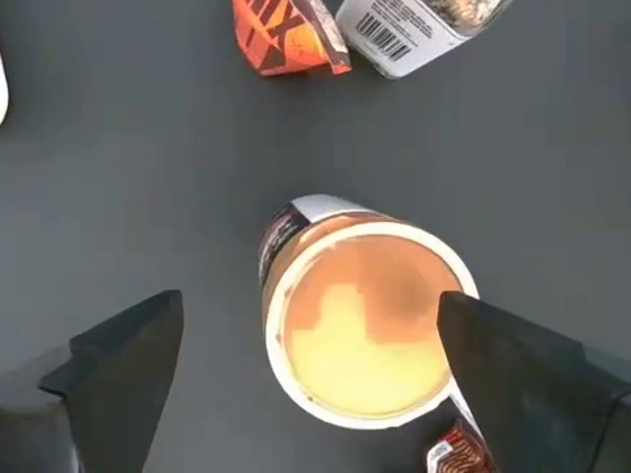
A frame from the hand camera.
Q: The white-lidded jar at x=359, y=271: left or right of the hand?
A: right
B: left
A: A
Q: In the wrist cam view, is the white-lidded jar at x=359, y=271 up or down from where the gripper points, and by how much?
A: Up by 9 millimetres
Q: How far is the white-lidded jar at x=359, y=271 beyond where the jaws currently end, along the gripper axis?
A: 7 millimetres
